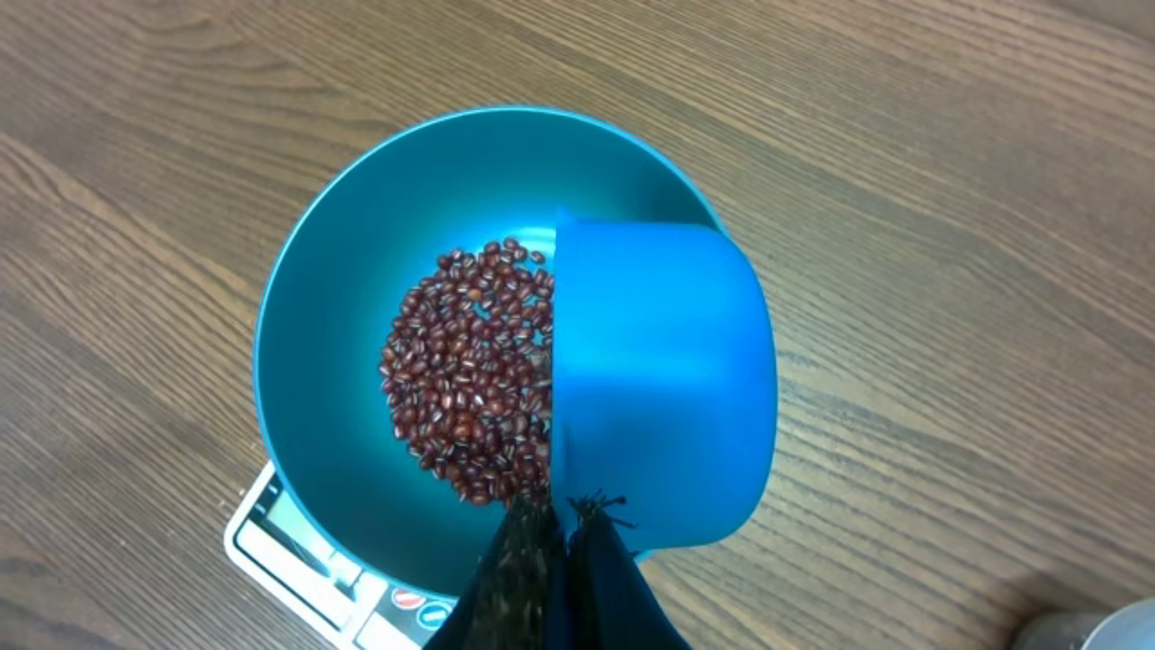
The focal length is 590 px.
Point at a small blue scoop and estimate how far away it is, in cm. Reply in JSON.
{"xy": [663, 340], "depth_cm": 11.2}
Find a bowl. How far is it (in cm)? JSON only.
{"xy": [475, 177], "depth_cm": 23.4}
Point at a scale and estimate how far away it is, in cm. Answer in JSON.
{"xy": [367, 614], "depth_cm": 25.5}
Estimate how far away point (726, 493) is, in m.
0.115
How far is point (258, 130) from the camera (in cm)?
33.3
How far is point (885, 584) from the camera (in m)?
0.261
